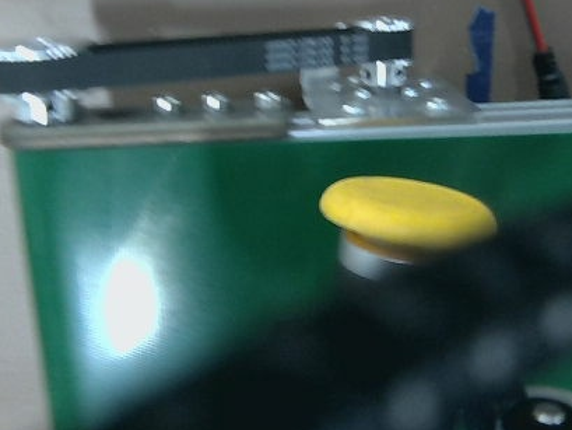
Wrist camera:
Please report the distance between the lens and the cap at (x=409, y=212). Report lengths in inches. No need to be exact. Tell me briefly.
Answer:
The distance from the camera to the cap at (x=409, y=212) is 6 inches.
